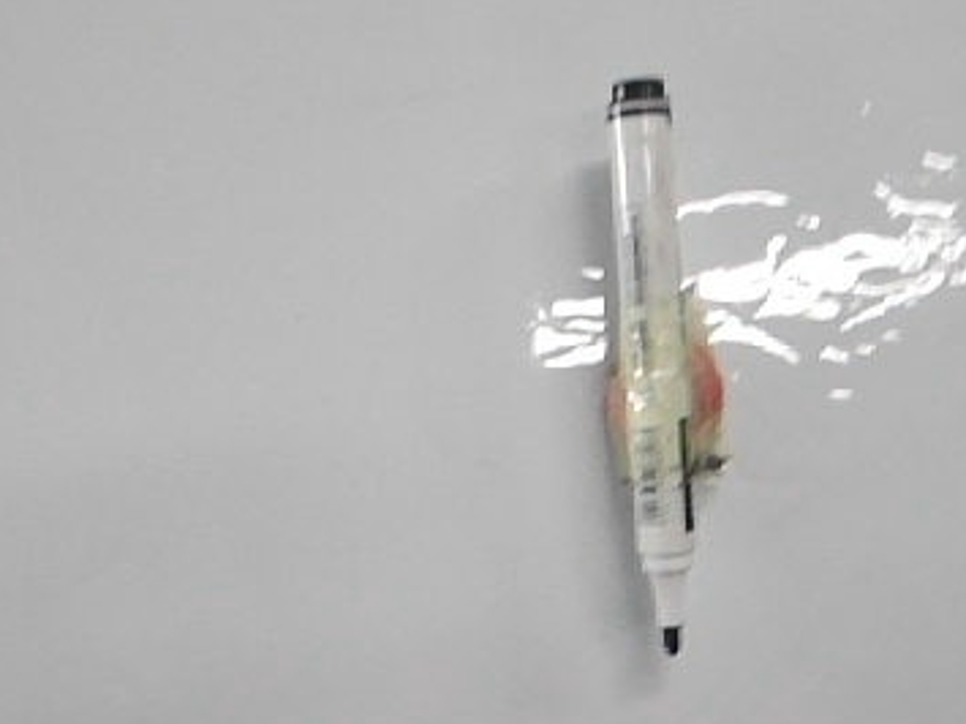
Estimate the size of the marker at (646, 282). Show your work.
Real size ≈ 13.9 cm
Endpoints: (630, 79), (677, 654)
Size in the image = √((677 − 630)² + (654 − 79)²) = 577 px
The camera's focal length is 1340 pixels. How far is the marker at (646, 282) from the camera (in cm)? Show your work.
Distance from the camera = focal length × real size / size in the image = 1340 × 13.9 / 577 = 32.3 cm
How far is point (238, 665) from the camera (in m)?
0.344
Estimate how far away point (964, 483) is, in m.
0.352
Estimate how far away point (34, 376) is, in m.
0.337
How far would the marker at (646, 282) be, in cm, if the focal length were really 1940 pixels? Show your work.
Distance from the camera = focal length × real size / size in the image = 1940 × 13.9 / 577 = 46.7 cm
